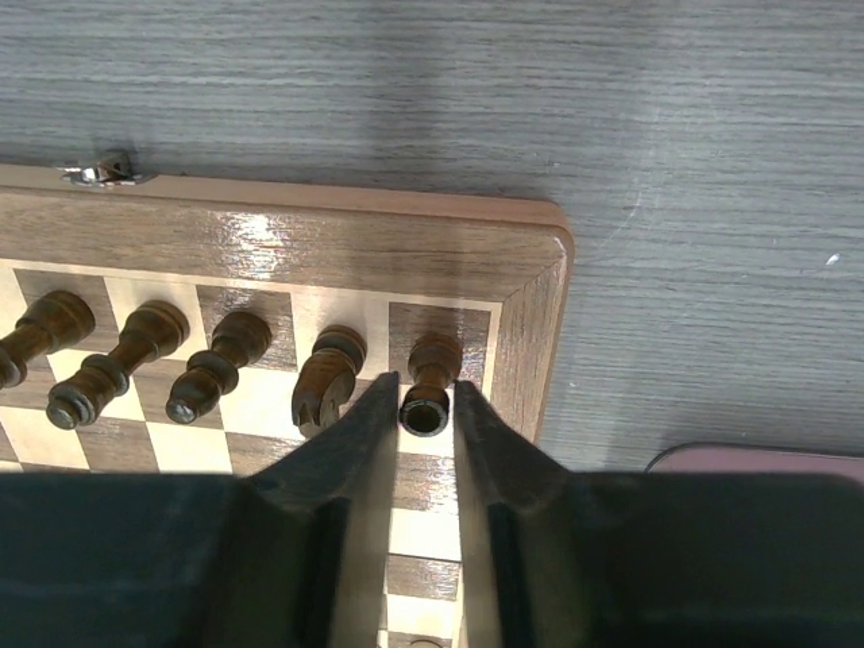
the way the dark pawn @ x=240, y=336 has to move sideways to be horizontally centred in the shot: right.
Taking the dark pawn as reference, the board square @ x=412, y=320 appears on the right side in the photo.
